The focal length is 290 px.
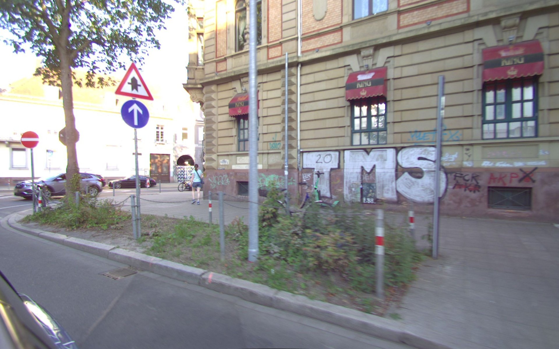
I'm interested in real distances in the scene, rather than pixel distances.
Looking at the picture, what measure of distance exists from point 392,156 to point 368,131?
110 cm

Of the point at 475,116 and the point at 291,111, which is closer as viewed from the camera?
the point at 475,116

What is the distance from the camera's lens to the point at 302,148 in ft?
33.9

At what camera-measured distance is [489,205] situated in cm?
742

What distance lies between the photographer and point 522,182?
7056 mm

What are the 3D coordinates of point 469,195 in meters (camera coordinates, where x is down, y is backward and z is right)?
(0.56, -7.62, 5.11)

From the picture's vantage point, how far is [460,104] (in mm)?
7850

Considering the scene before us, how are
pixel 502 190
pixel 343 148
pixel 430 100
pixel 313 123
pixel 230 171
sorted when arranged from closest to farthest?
pixel 502 190, pixel 430 100, pixel 343 148, pixel 313 123, pixel 230 171

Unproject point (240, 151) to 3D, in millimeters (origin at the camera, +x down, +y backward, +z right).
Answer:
(-895, -11965, -1410)

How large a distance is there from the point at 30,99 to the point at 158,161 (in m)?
13.7

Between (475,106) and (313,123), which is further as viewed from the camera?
(313,123)

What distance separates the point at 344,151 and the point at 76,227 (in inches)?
306

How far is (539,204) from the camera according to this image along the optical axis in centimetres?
692

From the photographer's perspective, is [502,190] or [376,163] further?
[376,163]

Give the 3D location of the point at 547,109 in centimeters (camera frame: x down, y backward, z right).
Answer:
(-147, -687, 645)

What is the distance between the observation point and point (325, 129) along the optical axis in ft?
32.5

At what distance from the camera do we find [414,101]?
842 cm

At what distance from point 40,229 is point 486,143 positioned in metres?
11.7

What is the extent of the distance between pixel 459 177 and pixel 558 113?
8.04 feet

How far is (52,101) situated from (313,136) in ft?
108

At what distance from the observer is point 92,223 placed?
7315mm

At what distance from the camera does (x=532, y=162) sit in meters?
7.01

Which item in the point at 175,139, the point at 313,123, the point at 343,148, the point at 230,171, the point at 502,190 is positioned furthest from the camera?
the point at 175,139
